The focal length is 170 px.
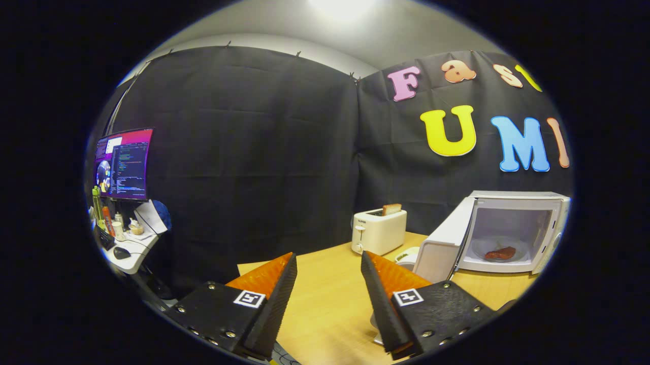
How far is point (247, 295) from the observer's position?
62mm

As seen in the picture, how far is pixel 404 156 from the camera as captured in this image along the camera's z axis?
0.834 meters

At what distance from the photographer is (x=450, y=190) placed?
2.067 feet

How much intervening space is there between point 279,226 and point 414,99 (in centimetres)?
114.5

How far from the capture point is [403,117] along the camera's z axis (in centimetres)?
83.4

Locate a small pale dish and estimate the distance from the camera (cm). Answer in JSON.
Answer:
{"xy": [408, 255], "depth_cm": 45.4}

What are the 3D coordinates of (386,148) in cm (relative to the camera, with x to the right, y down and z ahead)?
(33.4, -27.9, 92.3)

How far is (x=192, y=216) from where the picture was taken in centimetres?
59.0

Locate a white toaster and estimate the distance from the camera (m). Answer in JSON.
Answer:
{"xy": [378, 231], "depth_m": 0.479}

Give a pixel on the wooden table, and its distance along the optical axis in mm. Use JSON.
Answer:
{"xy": [325, 289], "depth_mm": 337}

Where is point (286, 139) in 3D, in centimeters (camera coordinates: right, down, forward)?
(-23.8, -30.5, 83.6)

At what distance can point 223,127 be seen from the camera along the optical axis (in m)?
0.654

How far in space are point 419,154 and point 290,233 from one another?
835mm

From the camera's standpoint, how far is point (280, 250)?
82.2 cm

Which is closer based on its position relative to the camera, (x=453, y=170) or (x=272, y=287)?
(x=272, y=287)

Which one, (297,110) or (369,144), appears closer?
(297,110)

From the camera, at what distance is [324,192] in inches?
37.33

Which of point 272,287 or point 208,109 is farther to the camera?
point 208,109

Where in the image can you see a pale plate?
[500, 249]

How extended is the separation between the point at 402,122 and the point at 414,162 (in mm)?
293

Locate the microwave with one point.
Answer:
(513,231)

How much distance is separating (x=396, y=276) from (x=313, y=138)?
0.930 m
